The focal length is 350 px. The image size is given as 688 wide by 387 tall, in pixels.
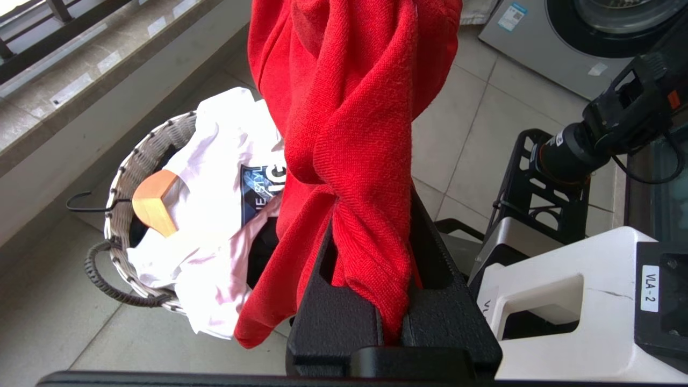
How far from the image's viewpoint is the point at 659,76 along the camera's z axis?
39.1 centimetres

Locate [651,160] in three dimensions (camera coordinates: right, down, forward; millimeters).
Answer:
(1138, -133, 1287)

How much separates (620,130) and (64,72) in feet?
3.185

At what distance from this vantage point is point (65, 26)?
2.199 feet

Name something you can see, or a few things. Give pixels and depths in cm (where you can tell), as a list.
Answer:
- laundry basket (129, 167): 58.3 cm
- white printed shirt (214, 177): 59.9 cm
- light wooden hanger (155, 202)

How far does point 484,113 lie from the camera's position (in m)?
1.304

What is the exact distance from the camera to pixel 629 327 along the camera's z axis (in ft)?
0.861

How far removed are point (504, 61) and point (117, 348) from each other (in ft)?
5.342

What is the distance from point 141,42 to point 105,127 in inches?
8.36

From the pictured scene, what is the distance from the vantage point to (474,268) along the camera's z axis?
56.1 centimetres

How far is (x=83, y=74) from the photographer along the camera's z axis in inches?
27.56

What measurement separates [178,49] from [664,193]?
62.05 inches

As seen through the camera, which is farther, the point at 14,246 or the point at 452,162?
the point at 452,162

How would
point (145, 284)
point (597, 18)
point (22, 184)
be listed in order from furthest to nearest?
point (597, 18) → point (22, 184) → point (145, 284)

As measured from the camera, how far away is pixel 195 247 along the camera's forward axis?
1.784 ft

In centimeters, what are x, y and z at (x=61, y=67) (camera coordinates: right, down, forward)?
(-56.7, -25.7, 69.3)

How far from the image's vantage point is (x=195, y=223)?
0.568m

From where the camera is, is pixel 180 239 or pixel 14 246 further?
pixel 14 246
